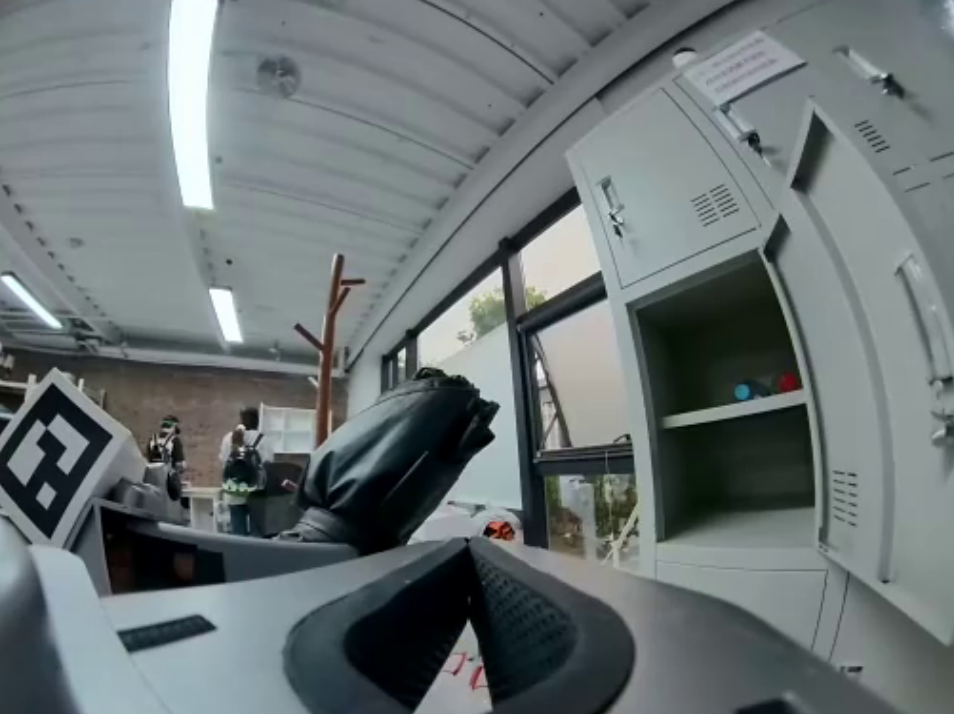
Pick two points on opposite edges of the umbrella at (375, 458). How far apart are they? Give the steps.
True span ≈ 8.5 cm
Endpoints: (339, 428), (435, 509)
Span in pixels = √((435 − 339)² + (509 − 428)²) = 126 px
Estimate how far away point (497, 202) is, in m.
1.614
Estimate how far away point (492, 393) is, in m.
1.981
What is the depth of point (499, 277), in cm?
204.1
